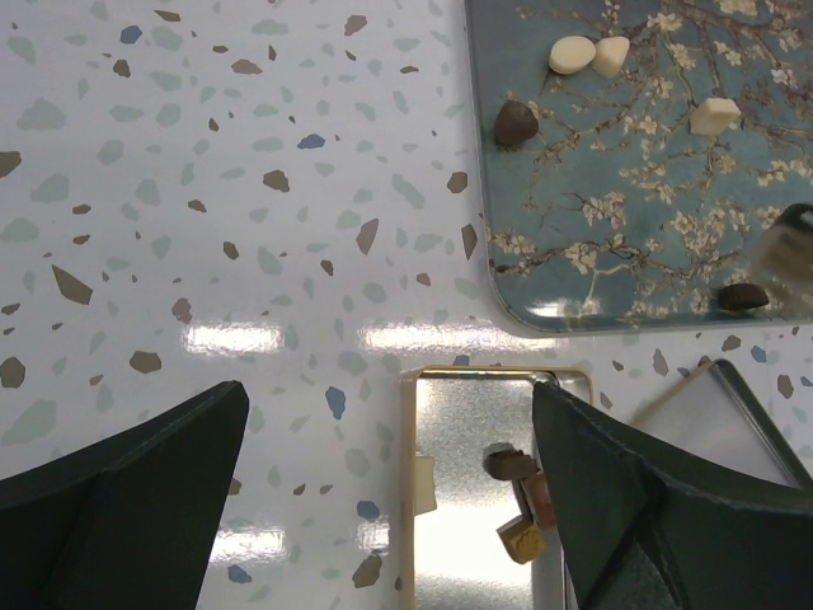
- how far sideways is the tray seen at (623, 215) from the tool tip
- 171 mm right, more or less.
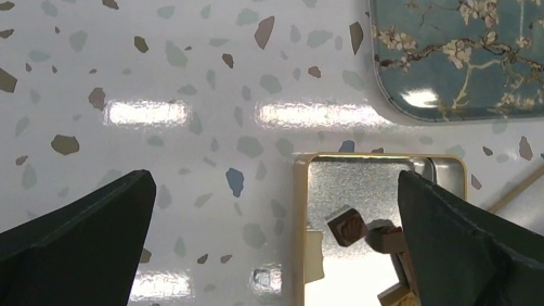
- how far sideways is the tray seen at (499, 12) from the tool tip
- 181 mm right, more or less.
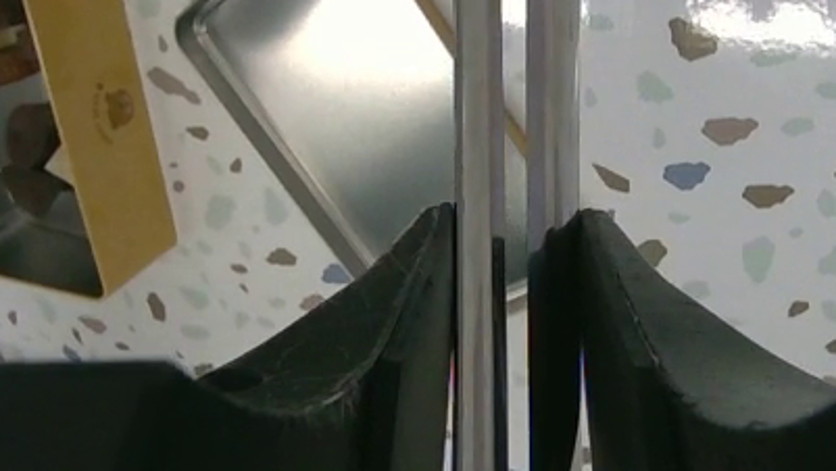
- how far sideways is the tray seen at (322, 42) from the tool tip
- 88 mm left, more or less.
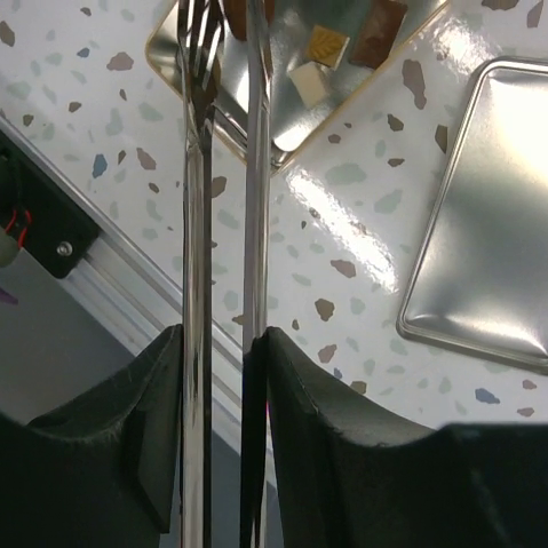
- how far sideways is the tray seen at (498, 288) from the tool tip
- 190 mm right, more or less.
